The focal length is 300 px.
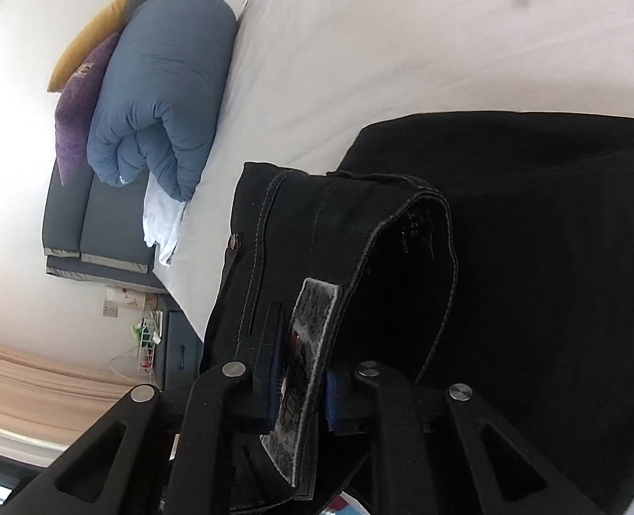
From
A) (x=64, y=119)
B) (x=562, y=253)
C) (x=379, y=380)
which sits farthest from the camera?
(x=64, y=119)

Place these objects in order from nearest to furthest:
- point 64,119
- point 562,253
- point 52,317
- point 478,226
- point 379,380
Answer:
point 379,380
point 562,253
point 478,226
point 64,119
point 52,317

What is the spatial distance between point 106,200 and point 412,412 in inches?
67.17

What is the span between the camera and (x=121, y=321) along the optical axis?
161.1 cm

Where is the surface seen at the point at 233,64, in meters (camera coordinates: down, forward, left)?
(-0.559, 0.723, 0.240)

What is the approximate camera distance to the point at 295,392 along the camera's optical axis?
0.093 metres

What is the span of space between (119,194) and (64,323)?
0.965 m

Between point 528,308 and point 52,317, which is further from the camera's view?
point 52,317

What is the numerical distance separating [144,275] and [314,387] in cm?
174.8

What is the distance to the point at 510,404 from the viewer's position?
4.73 inches

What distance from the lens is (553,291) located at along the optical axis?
0.110m

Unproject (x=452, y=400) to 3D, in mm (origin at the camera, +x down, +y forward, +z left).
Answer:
(39, 69, -37)

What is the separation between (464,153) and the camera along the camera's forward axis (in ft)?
0.520

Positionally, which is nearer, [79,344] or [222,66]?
[222,66]

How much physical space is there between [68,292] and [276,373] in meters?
2.015

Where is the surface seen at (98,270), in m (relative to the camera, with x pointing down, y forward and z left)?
(0.090, 1.392, 1.241)

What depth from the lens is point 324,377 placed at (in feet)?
0.287

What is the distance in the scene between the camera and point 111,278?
143.4 cm

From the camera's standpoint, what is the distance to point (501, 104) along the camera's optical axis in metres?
0.142

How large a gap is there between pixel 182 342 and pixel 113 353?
26.30 inches

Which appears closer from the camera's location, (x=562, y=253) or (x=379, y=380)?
(x=379, y=380)

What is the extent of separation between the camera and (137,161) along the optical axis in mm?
826
